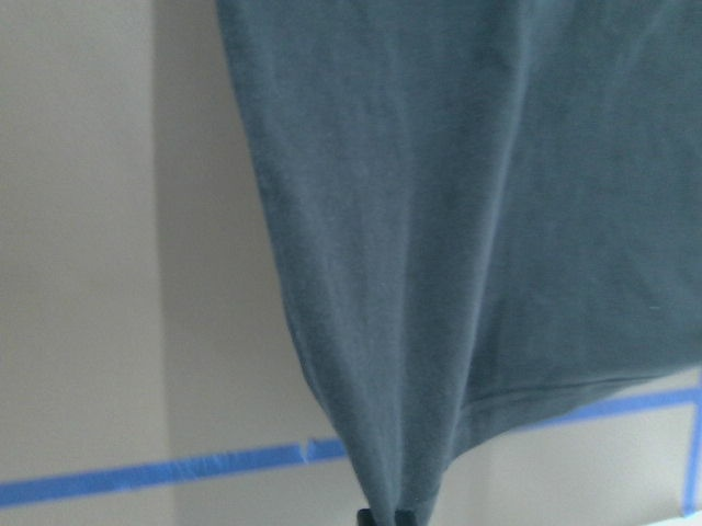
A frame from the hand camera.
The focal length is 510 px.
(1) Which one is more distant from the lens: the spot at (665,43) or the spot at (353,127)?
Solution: the spot at (665,43)
